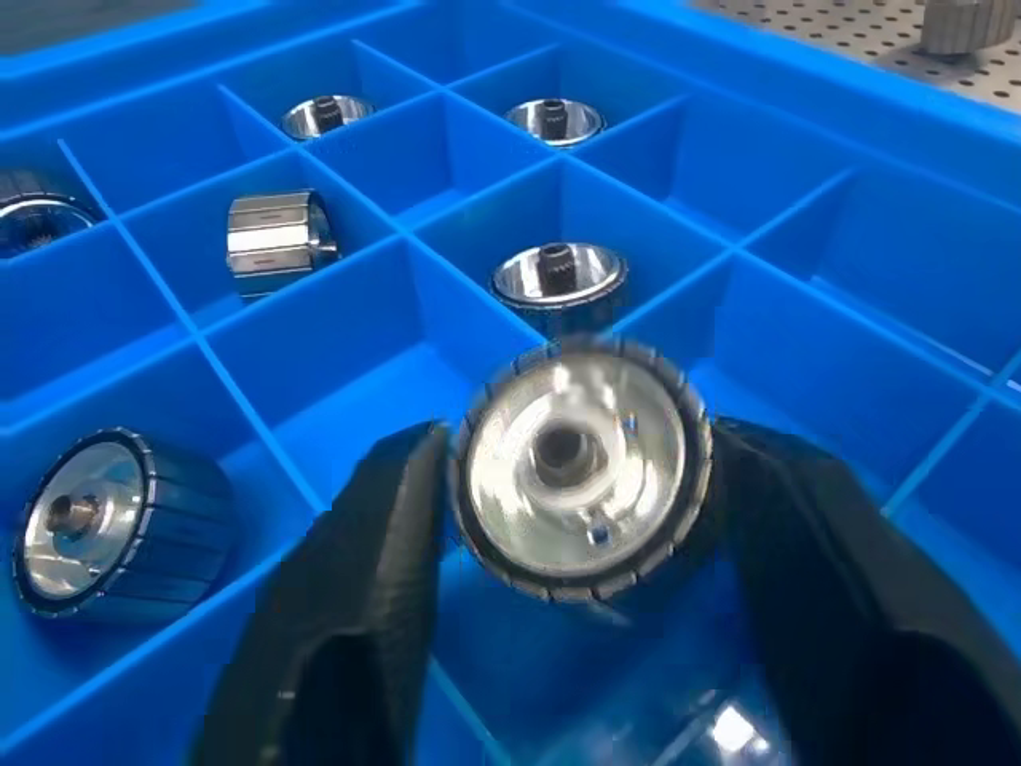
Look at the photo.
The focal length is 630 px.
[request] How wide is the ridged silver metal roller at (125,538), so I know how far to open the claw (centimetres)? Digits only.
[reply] 3.9
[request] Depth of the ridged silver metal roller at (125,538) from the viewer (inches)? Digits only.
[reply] 4.5
